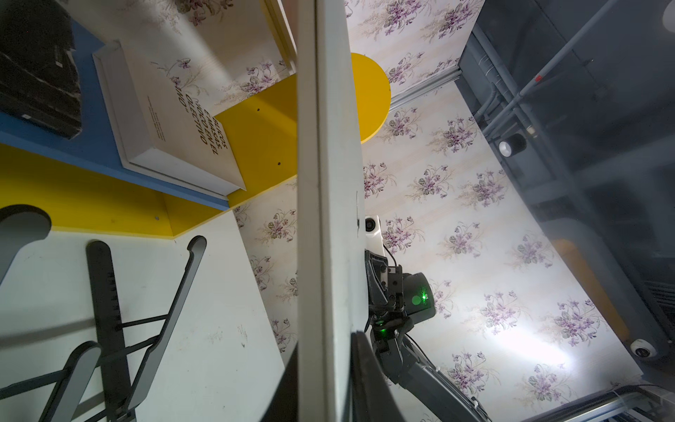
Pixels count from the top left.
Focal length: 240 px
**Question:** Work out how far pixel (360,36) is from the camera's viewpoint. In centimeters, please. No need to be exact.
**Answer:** ~59 centimeters

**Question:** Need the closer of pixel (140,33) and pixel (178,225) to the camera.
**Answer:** Pixel (140,33)

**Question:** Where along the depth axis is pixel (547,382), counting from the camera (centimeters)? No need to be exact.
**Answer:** ~72 centimeters

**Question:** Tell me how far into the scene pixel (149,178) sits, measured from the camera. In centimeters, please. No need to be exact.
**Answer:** ~31 centimeters

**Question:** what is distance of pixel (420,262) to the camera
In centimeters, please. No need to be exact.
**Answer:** ~83 centimeters

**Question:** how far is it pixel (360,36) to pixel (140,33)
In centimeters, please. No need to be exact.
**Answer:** ~45 centimeters

